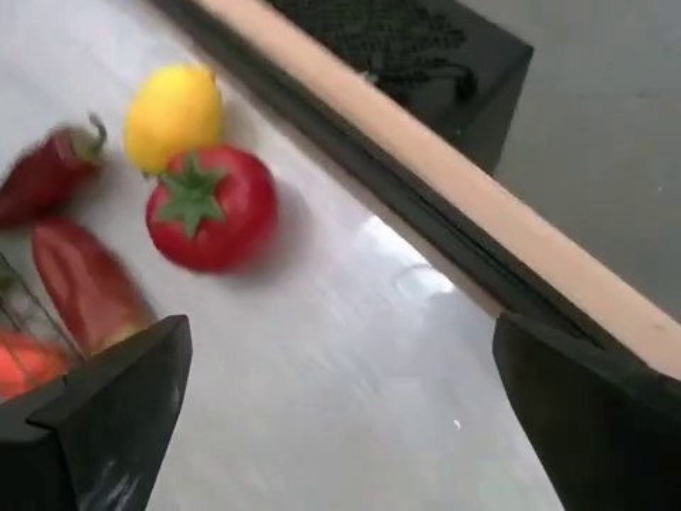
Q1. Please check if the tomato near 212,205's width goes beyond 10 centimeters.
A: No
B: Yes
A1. A

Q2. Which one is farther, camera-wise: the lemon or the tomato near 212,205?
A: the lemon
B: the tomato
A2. A

